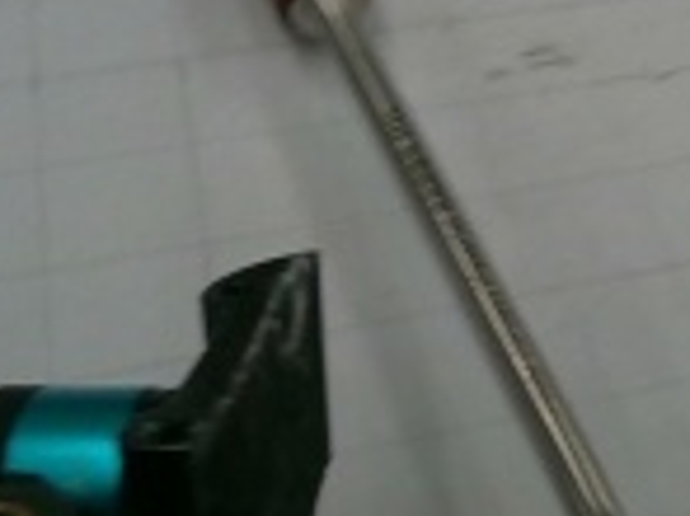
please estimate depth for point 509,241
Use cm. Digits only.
16.1
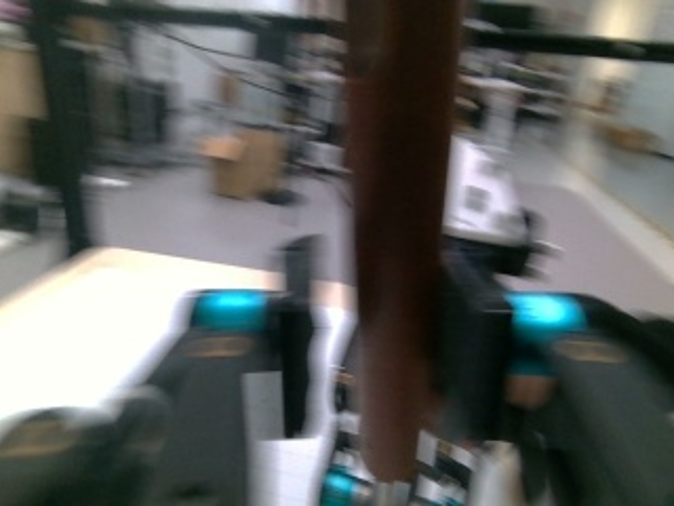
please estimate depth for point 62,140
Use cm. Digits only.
120.4
